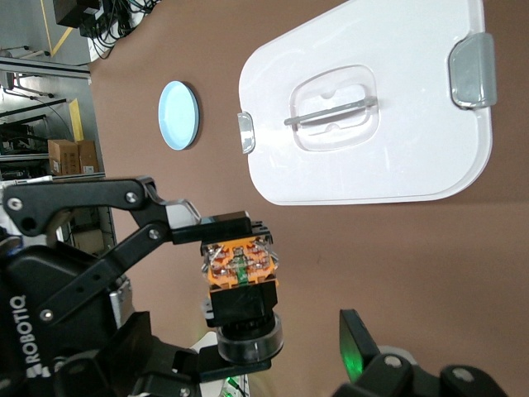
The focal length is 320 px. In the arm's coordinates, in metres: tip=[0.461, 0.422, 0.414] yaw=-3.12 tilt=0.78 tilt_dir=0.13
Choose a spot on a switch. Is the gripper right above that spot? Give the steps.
Switch: pixel (240, 271)
Going straight down, the gripper lands at: (245, 316)
Offset right in the picture ≈ 0.006 m
Offset up in the picture ≈ 0.028 m
Picture right, in the arm's axes = (cos(yaw), sin(yaw)) = (cos(-3.12), sin(-3.12)) = (-1.000, -0.022)
Picture up, in the arm's axes = (-sin(yaw), cos(yaw)) = (0.022, -1.000)
Move = offset right × picture right + offset up × picture up = 0.006 × (-1.000, -0.022) + 0.028 × (0.022, -1.000) = (-0.005, -0.028) m
Target = tip + move = (0.461, 0.422) + (-0.005, -0.028) = (0.456, 0.394) m
Distance to move = √((-0.005)² + (-0.028)²) = 0.028 m
Lined up (within 0.02 m)? 0.028 ≥ 0.02, so no
